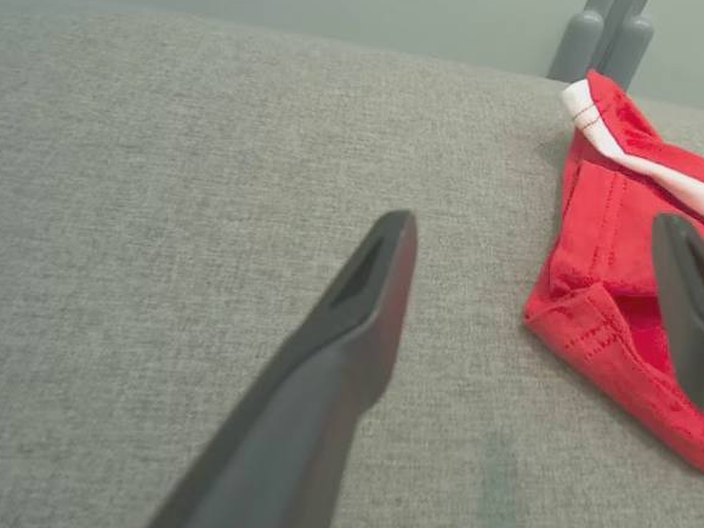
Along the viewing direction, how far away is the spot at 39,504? 14.4cm
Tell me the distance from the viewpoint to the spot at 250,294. 17.5cm
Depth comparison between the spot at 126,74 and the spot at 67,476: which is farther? the spot at 126,74
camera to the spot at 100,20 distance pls 24.0cm
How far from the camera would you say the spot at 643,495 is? 14.8cm
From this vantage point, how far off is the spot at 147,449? 15.1cm
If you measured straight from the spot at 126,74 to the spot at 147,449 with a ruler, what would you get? 13.2cm
